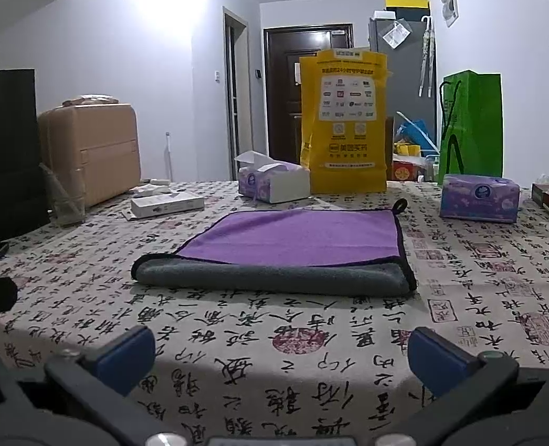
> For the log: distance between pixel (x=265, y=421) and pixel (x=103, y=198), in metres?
I get 0.725 m.
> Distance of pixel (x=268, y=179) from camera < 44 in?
yes
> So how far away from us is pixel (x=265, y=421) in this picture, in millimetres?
About 250 mm from the camera.
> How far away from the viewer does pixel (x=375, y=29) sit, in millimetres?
Pixel (x=375, y=29) sits about 2991 mm away.
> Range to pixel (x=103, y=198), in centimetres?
It's roughly 83.2 cm from the lens.
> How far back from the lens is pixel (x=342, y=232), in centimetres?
53.8 cm from the camera.
